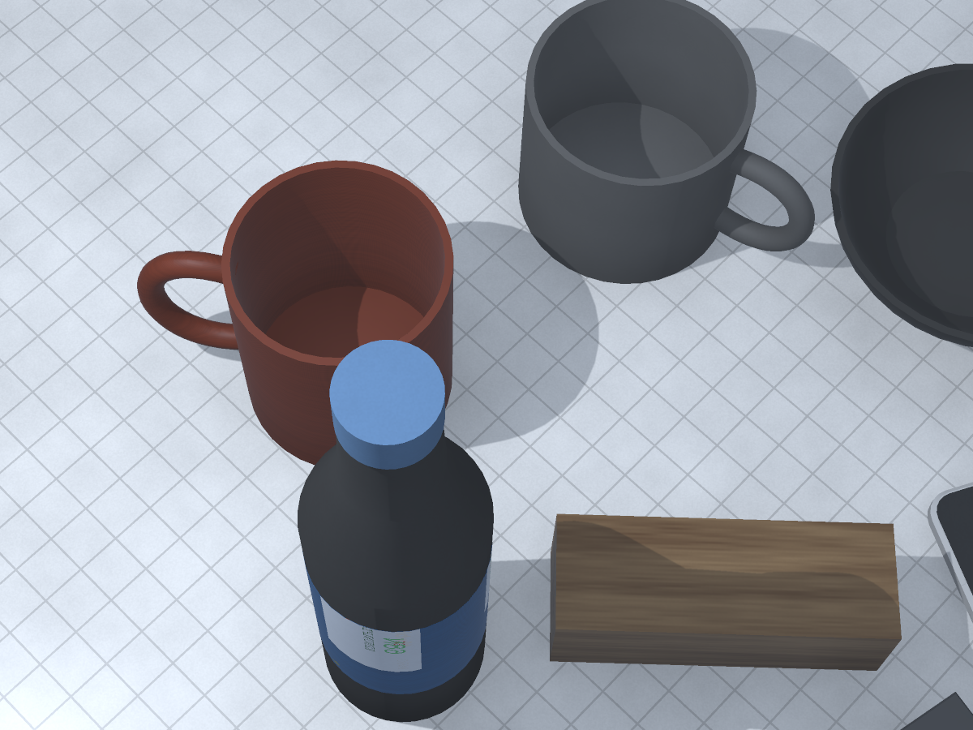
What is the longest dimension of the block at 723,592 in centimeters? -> Probably 12 centimeters.
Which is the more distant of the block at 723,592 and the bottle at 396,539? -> The block, by depth.
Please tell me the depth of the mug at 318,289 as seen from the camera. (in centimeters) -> Close to 75 centimeters.
